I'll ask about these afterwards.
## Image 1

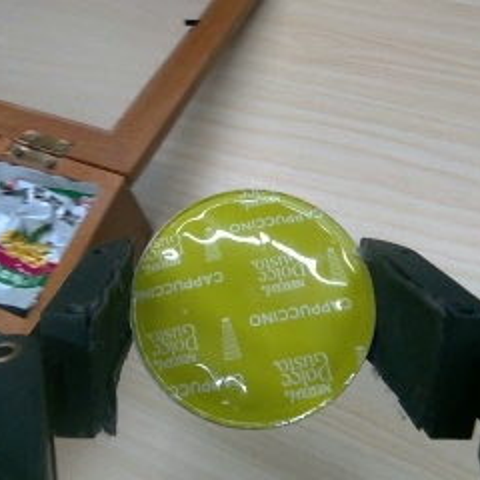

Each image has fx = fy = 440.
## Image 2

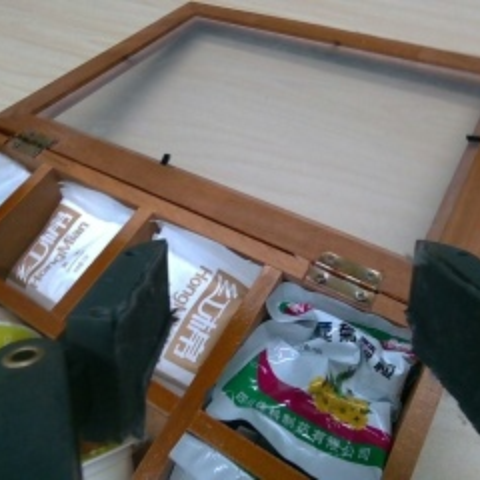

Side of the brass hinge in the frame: right.
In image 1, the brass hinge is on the left.
